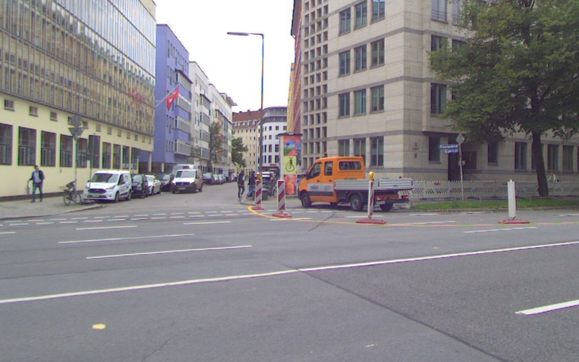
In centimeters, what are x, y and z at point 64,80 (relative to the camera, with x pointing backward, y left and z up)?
(-3180, 1378, 594)

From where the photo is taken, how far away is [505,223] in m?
14.0

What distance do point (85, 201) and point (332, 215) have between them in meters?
14.1

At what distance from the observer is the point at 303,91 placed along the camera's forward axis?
142 feet

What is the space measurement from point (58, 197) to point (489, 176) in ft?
85.5

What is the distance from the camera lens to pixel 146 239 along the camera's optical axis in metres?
10.4

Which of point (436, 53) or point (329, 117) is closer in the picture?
point (436, 53)

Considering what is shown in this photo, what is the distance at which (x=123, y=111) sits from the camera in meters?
44.7

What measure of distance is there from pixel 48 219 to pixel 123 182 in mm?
16371

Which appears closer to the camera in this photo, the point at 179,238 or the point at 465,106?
the point at 179,238

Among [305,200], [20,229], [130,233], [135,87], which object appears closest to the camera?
[130,233]

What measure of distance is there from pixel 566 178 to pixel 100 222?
3545cm

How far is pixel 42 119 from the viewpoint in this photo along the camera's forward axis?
29.5m

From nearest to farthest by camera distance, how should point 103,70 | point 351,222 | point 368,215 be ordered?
point 351,222 < point 368,215 < point 103,70

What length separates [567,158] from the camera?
41.8m

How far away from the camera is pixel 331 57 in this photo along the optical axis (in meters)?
39.3

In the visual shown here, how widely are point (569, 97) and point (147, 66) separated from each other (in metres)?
38.9

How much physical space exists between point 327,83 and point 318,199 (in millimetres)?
16015

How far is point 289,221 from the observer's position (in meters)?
14.6

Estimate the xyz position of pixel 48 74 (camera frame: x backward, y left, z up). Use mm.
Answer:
(-29822, 13874, 5871)

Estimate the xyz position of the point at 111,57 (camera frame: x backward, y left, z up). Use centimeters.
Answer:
(-4100, 1410, 944)

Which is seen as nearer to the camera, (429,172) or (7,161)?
(7,161)

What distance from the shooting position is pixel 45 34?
97.5ft
